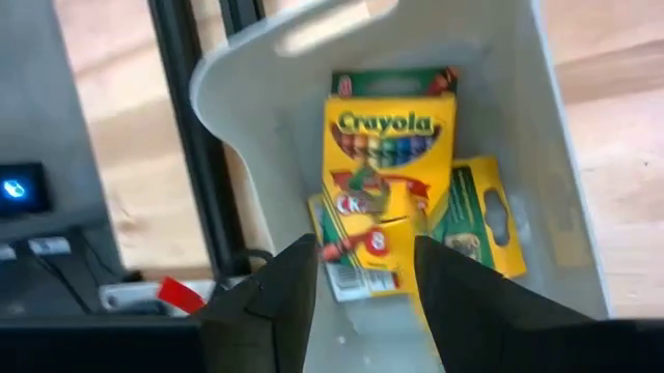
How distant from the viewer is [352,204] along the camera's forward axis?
193 millimetres

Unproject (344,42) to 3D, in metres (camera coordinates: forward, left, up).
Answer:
(0.170, -0.005, 0.075)

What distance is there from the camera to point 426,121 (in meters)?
0.17

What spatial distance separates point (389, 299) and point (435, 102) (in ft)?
0.41

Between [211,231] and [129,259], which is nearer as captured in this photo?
[211,231]

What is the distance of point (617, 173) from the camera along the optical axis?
0.17 metres

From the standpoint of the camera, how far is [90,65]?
0.28 m

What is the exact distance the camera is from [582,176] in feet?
0.58

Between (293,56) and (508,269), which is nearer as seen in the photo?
(293,56)

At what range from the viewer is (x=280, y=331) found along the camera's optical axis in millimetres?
65

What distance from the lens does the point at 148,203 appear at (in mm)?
277

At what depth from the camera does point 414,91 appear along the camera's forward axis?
0.19m

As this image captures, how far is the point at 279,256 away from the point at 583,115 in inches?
6.83

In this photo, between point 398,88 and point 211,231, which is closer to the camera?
point 398,88

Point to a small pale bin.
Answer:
[540,124]

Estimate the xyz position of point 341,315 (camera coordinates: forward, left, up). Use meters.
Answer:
(0.222, -0.005, -0.083)

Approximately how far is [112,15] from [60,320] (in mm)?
303

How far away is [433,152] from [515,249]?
2.81 inches
